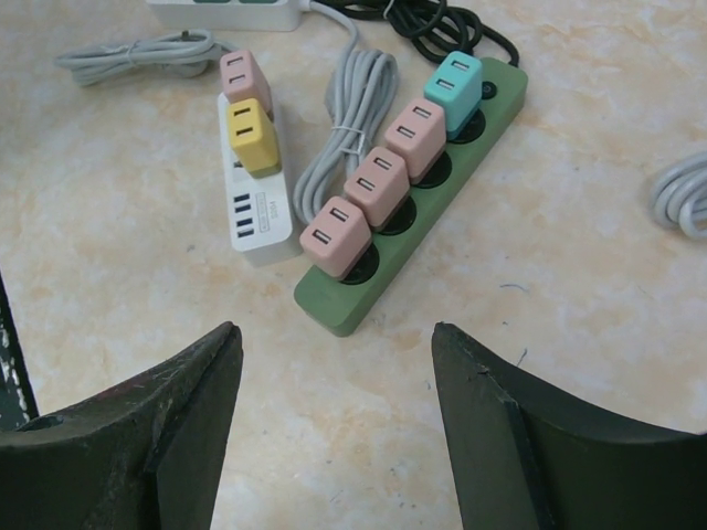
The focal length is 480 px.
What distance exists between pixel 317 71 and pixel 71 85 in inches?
10.64

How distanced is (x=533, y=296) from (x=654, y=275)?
0.272 feet

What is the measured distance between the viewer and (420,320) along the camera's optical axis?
34.5 cm

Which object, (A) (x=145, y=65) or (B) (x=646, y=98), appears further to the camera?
(A) (x=145, y=65)

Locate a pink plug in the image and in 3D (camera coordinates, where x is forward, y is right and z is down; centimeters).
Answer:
(242, 77), at (35.8, -8.3, -14.1)

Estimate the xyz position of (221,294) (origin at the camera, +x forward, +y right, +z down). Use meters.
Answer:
(0.381, -0.105, 0.023)

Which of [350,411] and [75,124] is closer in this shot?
[350,411]

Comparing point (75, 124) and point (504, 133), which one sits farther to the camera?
point (75, 124)

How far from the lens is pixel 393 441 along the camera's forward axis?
12.57 inches

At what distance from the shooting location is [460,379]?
115 millimetres

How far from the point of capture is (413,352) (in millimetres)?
338

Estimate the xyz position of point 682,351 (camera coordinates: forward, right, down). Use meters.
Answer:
(0.308, 0.214, 0.056)

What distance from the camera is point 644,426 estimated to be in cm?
7.6

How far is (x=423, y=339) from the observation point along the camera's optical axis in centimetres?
34.0

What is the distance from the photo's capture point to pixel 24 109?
0.499 meters

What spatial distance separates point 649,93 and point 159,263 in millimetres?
421

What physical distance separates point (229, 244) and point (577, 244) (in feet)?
0.885

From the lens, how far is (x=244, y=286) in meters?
0.380
